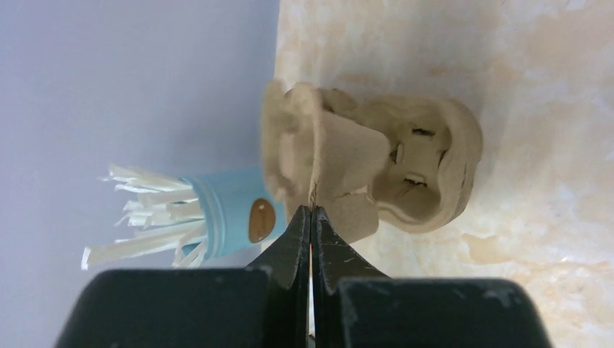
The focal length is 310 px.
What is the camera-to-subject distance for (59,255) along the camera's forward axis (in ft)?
1.26

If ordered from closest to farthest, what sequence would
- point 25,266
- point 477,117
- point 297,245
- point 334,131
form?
point 297,245 < point 334,131 < point 477,117 < point 25,266

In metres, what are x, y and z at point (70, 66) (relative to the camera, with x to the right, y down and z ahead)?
(-0.264, -0.118, 0.338)

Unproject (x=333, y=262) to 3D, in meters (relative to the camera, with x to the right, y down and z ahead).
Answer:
(0.006, 0.024, 0.084)

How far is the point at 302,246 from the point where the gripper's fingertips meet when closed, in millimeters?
54

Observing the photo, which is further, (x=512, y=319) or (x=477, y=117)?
(x=477, y=117)

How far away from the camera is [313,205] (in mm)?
145

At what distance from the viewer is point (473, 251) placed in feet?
0.94

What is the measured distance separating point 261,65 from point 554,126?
0.40 m

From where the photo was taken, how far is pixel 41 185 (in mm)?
351

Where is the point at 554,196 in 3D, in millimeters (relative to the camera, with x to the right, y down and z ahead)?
(187, 17, 238)

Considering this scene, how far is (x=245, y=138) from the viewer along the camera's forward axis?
0.52 meters

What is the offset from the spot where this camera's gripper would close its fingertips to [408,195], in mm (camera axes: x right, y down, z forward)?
(85, -1, 126)

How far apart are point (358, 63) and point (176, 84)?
0.803 feet

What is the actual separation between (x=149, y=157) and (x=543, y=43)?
44.6cm

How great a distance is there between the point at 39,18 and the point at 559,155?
1.597 ft

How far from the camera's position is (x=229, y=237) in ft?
1.15

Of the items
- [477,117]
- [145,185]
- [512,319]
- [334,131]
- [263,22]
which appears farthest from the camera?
[263,22]

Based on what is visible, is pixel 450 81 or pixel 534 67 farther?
pixel 450 81

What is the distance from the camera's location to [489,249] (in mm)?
278

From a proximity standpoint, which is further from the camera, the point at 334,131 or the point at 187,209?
the point at 187,209

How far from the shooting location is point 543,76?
9.18 inches

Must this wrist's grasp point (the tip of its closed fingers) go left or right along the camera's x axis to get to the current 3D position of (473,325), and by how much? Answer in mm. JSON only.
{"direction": "right", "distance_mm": 16}

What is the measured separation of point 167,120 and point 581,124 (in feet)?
1.45

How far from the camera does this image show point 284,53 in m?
0.43

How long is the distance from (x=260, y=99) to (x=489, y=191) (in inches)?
14.51

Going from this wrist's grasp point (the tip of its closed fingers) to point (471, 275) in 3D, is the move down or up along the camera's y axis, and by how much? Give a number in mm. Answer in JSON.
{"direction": "down", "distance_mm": 76}
